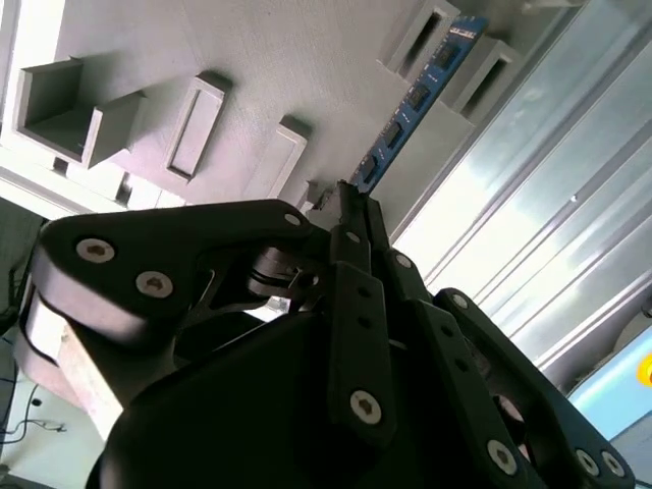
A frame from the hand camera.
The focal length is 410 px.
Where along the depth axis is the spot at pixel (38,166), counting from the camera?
about 246 millimeters
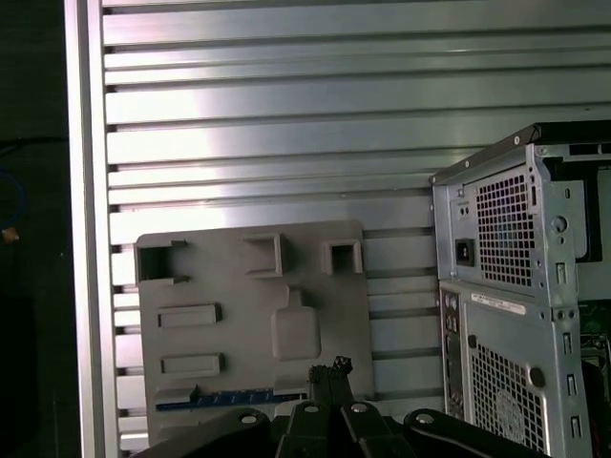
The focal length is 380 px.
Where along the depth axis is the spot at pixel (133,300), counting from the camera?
about 366 millimeters
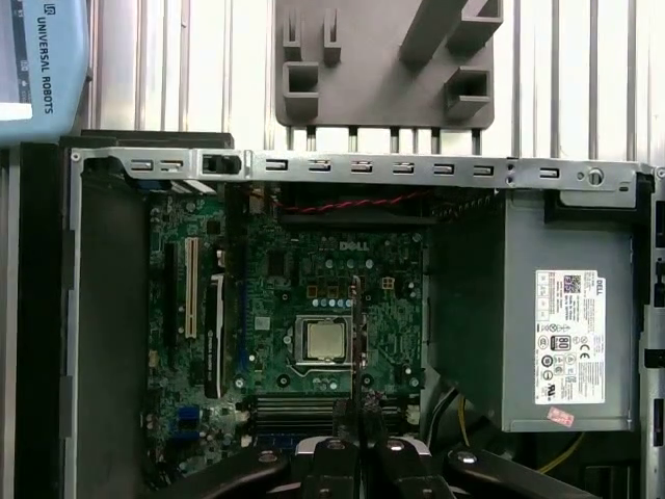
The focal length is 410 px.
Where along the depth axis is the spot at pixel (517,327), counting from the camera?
about 235 millimeters
